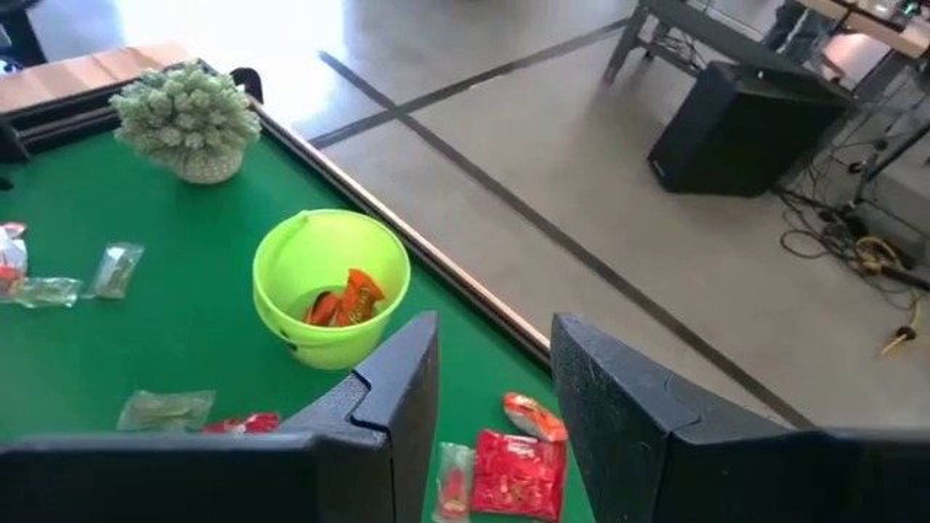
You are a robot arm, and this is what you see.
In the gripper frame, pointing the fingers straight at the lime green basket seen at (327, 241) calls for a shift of 15.7cm to the left and 11.0cm down.
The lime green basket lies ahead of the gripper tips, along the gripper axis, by 39.5cm.
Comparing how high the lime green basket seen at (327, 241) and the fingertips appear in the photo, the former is higher.
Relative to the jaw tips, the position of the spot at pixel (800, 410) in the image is lower.
